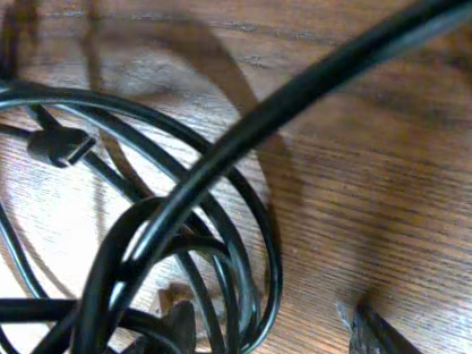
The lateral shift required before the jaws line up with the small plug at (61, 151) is 5.8 centimetres to the left.
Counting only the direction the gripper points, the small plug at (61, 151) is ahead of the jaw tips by 2.1 centimetres.
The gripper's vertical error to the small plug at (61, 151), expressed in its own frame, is 3.9 centimetres up.
